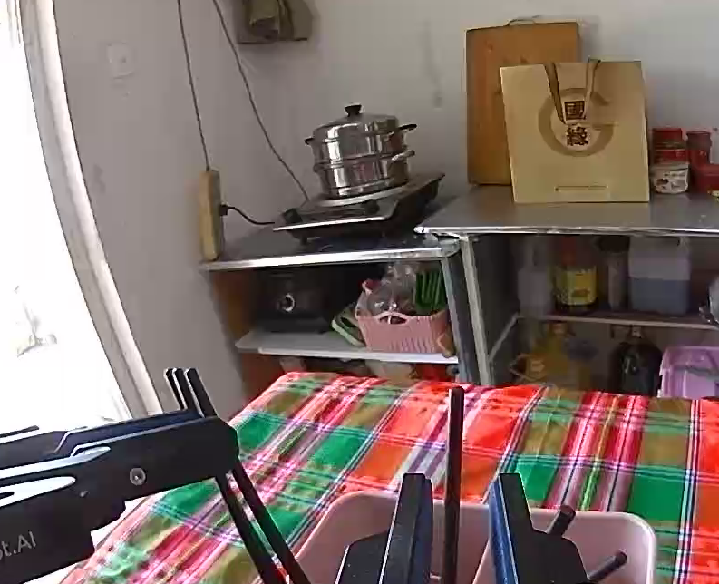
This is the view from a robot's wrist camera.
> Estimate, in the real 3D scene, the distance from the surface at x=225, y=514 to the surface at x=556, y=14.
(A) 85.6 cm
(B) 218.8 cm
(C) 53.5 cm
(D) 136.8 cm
D
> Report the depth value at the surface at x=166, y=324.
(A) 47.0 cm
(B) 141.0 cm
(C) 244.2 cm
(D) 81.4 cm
B
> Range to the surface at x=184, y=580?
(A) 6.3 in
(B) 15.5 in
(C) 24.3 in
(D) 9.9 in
B
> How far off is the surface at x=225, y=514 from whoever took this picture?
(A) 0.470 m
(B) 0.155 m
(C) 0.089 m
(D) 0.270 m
A
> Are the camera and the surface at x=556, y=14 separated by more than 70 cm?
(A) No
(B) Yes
B
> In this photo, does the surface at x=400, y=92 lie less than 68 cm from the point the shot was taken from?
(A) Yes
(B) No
B
